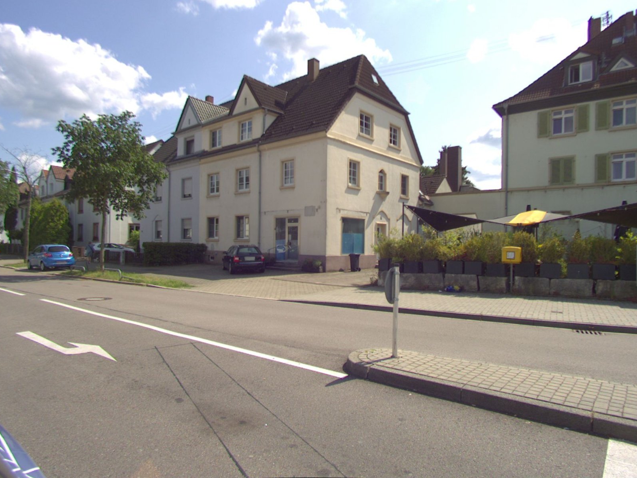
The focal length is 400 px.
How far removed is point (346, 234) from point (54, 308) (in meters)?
18.4

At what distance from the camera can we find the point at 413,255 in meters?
13.7

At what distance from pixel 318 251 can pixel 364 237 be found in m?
3.60

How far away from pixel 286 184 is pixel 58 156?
1128 cm

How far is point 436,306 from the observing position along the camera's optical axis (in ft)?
33.1

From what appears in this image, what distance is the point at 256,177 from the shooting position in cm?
2431

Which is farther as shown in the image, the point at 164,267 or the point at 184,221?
the point at 184,221

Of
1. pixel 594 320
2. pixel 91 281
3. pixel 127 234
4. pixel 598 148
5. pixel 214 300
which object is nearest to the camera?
pixel 594 320

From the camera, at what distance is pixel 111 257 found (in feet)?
112

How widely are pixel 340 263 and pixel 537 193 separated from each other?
13887 mm

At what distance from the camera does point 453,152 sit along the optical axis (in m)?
39.0

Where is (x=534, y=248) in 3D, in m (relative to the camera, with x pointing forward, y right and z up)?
(12.00, 6.48, -0.28)

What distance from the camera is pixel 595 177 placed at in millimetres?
23530

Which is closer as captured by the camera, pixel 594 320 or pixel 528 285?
pixel 594 320

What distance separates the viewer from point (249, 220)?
2463 cm

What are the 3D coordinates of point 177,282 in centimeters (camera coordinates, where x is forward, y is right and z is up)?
(1580, -562, -169)

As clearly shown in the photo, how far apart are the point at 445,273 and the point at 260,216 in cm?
1253

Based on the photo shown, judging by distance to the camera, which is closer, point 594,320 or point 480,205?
point 594,320

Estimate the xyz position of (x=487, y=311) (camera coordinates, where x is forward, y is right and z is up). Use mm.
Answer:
(9340, 3948, -1640)

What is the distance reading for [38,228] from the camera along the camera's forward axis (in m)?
38.5

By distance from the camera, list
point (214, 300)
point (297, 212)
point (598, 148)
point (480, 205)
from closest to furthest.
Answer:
1. point (214, 300)
2. point (297, 212)
3. point (598, 148)
4. point (480, 205)

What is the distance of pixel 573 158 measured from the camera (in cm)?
2425

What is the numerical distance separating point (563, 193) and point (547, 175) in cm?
144
